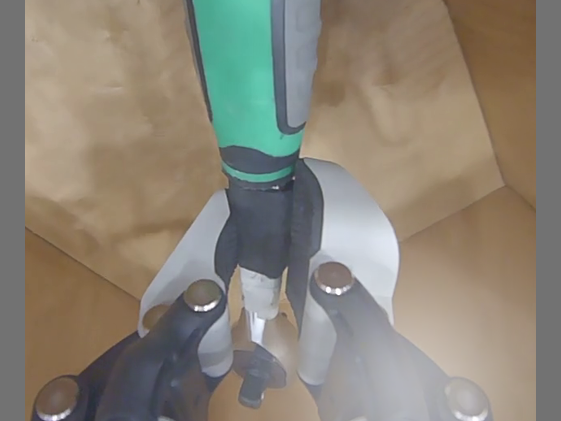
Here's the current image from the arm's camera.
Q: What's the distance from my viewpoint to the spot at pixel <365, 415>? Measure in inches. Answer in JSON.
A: {"value_in": 2.7}
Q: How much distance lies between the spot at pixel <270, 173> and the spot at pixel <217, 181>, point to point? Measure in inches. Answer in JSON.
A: {"value_in": 4.3}
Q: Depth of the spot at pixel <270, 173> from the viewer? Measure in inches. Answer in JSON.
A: {"value_in": 3.9}
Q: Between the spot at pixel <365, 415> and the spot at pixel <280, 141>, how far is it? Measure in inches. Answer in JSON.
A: {"value_in": 2.2}
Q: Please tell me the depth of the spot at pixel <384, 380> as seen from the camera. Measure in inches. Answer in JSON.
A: {"value_in": 2.7}
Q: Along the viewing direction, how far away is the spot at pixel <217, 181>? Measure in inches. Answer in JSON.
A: {"value_in": 8.0}
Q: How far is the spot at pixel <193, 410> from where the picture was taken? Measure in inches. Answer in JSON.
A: {"value_in": 3.3}
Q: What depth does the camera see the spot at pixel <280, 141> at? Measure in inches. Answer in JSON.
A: {"value_in": 3.6}
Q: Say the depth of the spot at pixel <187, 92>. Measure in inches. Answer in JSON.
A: {"value_in": 6.7}
